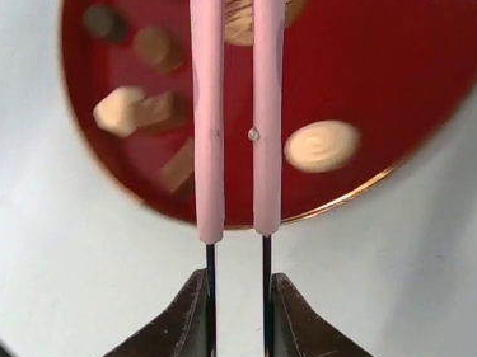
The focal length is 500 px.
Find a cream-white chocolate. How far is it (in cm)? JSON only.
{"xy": [318, 149], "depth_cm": 26.6}
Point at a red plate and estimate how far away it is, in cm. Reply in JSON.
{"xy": [391, 41], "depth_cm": 26.5}
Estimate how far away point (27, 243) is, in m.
0.396
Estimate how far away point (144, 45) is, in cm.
33.0
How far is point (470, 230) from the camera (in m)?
0.242
